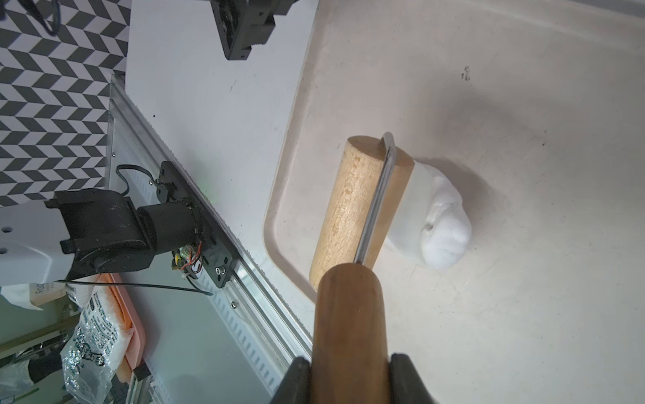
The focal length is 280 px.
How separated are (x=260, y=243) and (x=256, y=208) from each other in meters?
0.040

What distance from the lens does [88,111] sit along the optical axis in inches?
21.21

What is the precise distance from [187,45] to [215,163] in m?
0.147

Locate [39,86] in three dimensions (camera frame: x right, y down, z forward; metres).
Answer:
(-0.478, -0.181, 0.474)

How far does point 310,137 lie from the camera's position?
26.5cm

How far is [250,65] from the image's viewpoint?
11.73 inches

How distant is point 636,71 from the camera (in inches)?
5.49

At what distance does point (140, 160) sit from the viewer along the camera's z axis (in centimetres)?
50.3

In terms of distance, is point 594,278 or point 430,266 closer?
point 594,278

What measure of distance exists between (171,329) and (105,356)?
0.286 m

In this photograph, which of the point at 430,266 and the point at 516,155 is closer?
the point at 516,155

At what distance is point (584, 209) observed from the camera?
6.25 inches

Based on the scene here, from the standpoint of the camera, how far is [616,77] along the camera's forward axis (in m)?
0.144

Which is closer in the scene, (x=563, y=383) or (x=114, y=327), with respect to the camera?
(x=563, y=383)

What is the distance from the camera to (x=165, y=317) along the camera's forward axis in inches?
20.93

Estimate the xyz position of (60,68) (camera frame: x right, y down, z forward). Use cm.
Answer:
(-44.1, -20.9, 47.4)

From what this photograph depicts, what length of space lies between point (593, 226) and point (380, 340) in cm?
15.8

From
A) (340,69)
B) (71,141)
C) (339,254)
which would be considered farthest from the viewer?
(71,141)

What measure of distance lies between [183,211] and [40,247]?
0.493 feet

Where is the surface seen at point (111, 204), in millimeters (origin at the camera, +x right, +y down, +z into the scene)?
(-256, 4, 337)

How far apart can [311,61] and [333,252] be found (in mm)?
171

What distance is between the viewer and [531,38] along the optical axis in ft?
0.527

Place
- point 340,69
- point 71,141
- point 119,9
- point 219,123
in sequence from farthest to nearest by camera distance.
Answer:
1. point 71,141
2. point 119,9
3. point 219,123
4. point 340,69
